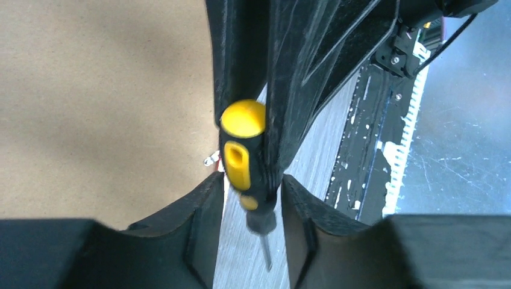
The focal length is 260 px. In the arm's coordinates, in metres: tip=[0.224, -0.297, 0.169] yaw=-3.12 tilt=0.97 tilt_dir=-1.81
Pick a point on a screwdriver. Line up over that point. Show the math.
Screwdriver: at (244, 159)
Going straight down, the gripper lands at: (251, 177)
Gap right in the image ~ -0.018 m
Gap up in the image ~ 0.010 m
Image right, in the arm's axes = (cos(yaw), sin(yaw)) = (cos(-3.12), sin(-3.12)) = (-1.000, -0.022)
Image up, in the arm's axes = (-sin(yaw), cos(yaw)) = (0.022, -1.000)
Move = gap right * image right + gap up * image up = -0.018 * (-1.000, -0.022) + 0.010 * (0.022, -1.000) = (0.018, -0.010) m
New position = tip + move = (0.224, -0.297) + (0.018, -0.010) = (0.242, -0.307) m
Distance to move = sqrt(0.018**2 + (-0.010)**2) = 0.021 m
Already lined up (within 0.02 m)? 0.021 >= 0.02, so no
